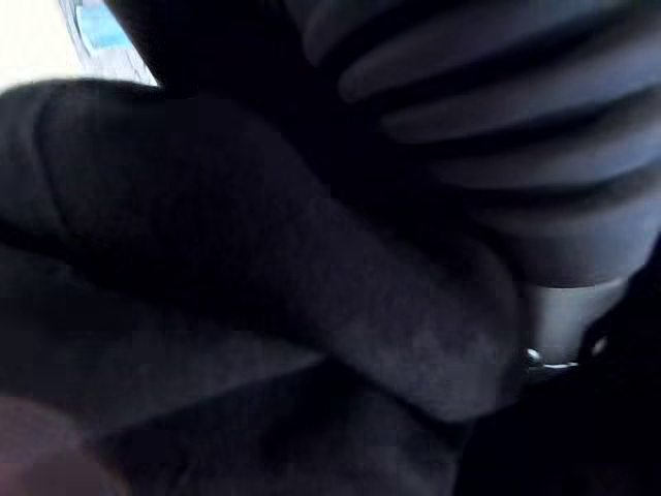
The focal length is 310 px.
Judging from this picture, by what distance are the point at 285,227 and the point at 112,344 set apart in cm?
3.8

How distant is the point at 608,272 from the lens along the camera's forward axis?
0.066 meters

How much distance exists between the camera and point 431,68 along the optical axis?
0.177 ft

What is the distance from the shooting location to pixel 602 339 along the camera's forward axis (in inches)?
3.92

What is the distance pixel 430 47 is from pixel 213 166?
0.041 meters

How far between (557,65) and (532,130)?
0.011 meters

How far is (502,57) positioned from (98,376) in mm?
85

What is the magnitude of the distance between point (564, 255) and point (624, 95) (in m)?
0.029

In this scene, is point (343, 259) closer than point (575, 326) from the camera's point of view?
Yes

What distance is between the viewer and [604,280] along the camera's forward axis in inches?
2.66

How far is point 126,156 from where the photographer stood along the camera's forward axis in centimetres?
4.8

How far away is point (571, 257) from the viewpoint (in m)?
0.064

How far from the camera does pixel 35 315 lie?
48mm

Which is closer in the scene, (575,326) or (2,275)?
(2,275)

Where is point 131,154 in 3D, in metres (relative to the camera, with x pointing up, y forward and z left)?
(0.016, 0.048, 0.032)

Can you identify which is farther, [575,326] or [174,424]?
[575,326]

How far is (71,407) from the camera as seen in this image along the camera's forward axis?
53 millimetres

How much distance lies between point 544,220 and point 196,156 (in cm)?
6.4

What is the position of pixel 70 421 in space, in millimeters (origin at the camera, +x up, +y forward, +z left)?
(-28, 53, 46)

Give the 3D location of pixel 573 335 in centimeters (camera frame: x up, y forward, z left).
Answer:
(-1.9, 7.7, -5.8)

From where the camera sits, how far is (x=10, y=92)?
0.054 m
